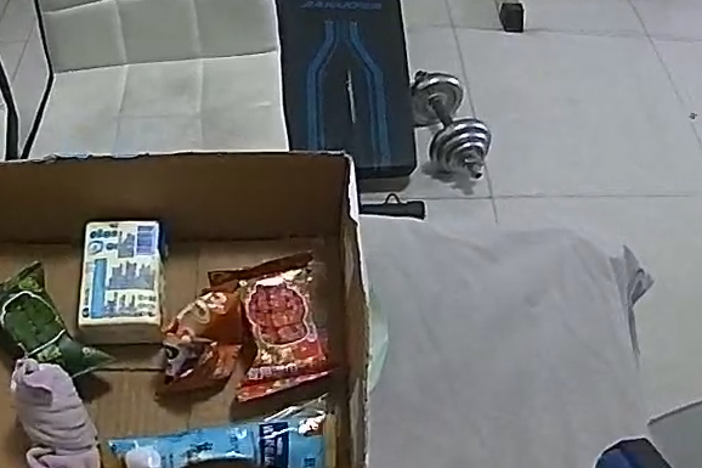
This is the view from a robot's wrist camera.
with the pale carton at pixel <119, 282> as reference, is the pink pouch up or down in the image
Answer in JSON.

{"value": "down"}

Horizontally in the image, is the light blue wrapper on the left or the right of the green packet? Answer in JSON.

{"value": "right"}

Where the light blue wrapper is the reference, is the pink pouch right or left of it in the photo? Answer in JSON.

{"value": "left"}

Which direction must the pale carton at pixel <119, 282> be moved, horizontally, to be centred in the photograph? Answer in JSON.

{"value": "right"}

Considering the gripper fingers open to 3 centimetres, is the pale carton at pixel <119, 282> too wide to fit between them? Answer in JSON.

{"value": true}

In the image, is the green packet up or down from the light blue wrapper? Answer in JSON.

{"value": "up"}

